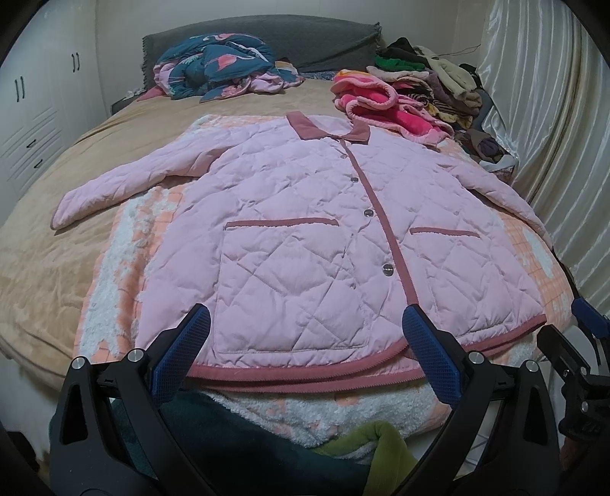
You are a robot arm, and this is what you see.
the point at x=364, y=360 vs the point at x=427, y=365, which is further away
Answer in a sentence. Between the point at x=427, y=365 and the point at x=364, y=360, the one that lies farther from the camera is the point at x=364, y=360.
I need to know: is the point at x=352, y=175 over 32cm from the camera? Reply YES or NO. YES
Estimate the distance between the camera and the point at x=316, y=424. Tell me briefly. The depth of the point at x=316, y=424 is 18.5cm.
In this image, which is closer: the point at x=422, y=185 or the point at x=267, y=344? Answer in a sentence. The point at x=422, y=185 and the point at x=267, y=344 differ in depth, and the closer of them is the point at x=267, y=344.
How far is the point at x=108, y=303 from where the picture was taken? Answer in a sentence. As far as I can tell, the point at x=108, y=303 is 20.7cm from the camera.
